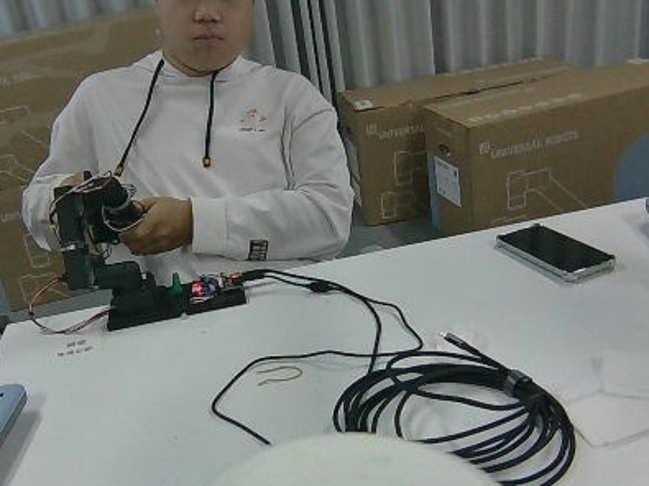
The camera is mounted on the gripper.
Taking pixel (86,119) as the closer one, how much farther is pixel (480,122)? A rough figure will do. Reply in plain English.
The depth offset of pixel (480,122) relative to pixel (86,119) is 118 cm.
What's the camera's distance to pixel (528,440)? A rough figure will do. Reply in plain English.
The range from the camera to pixel (528,440) is 72 cm.
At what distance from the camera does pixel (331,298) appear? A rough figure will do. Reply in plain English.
Measured from the camera, pixel (331,298) is 104 cm away.
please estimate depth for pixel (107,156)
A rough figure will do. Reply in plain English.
Judging by eye, pixel (107,156) is 137 cm from the camera.
